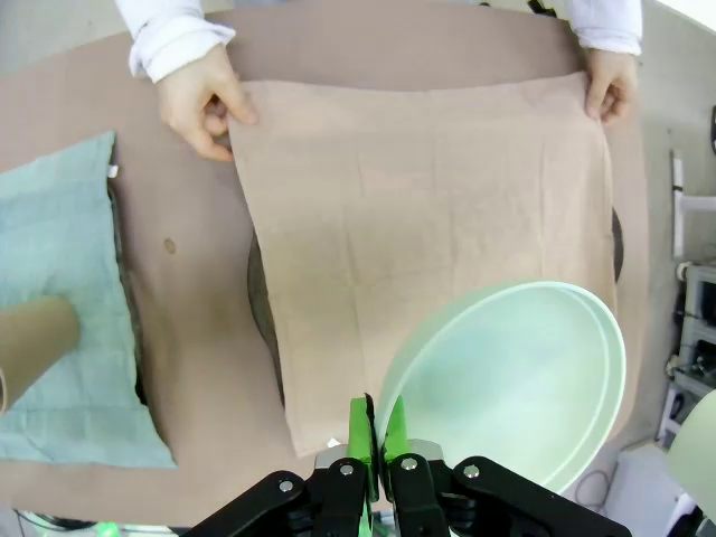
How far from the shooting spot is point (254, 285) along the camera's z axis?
386 millimetres

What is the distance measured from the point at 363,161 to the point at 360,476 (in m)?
0.33

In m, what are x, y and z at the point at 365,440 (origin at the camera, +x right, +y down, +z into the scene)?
(0.004, 0.050, 0.119)

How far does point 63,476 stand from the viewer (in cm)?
36.6

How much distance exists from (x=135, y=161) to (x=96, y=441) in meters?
0.30

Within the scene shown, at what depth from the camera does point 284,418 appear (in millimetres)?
420

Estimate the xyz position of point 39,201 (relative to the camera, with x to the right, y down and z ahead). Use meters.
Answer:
(-0.299, -0.072, 0.305)

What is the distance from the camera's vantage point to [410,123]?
0.39 metres

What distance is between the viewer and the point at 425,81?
394 mm

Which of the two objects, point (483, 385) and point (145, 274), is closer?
point (483, 385)

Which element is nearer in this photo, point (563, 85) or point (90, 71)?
point (90, 71)

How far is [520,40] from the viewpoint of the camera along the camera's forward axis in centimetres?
41.1

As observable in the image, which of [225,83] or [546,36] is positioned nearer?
[225,83]

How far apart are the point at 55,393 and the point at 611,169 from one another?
71.0 cm

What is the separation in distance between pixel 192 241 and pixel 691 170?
2018 mm

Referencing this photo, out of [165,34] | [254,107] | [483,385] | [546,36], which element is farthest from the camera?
[546,36]

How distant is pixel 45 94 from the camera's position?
0.30 metres

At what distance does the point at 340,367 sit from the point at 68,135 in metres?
0.36

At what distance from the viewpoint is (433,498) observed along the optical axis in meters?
0.09

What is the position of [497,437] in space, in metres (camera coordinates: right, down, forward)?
(0.067, 0.073, 0.167)

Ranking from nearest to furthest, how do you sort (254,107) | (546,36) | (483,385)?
(483,385) < (254,107) < (546,36)

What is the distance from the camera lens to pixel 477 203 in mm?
419

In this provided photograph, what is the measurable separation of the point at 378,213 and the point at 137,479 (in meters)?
0.41
